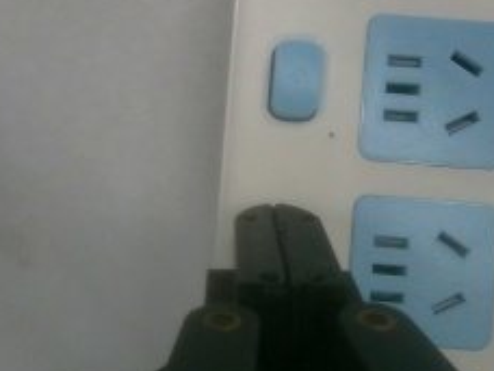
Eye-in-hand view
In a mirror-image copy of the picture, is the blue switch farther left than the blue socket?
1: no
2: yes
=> 1: no
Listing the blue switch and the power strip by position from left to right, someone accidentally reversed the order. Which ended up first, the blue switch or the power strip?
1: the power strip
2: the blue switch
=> 1: the power strip
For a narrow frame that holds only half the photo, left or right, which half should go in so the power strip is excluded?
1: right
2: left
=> 2: left
